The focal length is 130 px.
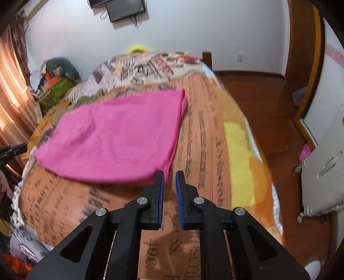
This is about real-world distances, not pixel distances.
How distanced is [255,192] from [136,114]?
0.264 m

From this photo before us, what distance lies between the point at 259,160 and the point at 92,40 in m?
1.849

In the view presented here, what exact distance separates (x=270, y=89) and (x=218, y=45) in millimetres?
826

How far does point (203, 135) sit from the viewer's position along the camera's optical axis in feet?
0.738

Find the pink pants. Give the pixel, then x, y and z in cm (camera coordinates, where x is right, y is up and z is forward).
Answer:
[120,133], at (-8.6, 1.6, 23.3)

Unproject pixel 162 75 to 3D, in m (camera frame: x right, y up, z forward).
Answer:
(-0.019, 0.253, 0.453)

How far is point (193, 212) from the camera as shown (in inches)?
2.85

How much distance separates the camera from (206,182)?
0.175 m

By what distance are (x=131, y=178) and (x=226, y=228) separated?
123mm

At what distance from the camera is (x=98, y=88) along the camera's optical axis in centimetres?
62.6

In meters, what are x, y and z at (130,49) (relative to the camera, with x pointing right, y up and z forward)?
(-0.434, 1.072, 1.210)

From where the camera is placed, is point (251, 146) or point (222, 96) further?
point (222, 96)

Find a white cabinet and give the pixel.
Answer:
(322, 172)

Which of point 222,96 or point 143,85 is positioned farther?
point 143,85

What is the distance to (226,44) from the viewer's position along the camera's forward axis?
113.5 cm

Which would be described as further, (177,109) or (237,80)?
(237,80)

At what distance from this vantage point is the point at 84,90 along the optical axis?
0.625 meters

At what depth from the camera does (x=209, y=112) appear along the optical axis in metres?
0.271

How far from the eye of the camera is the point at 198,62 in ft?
1.621
